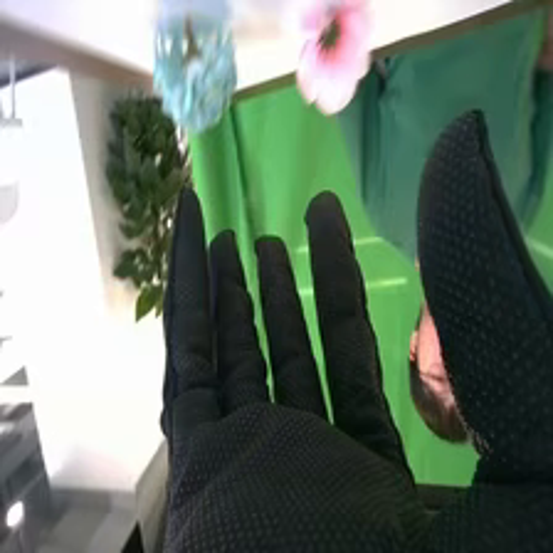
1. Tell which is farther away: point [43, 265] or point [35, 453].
point [35, 453]
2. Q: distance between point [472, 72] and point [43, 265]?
330 centimetres
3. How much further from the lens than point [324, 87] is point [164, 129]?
250 centimetres
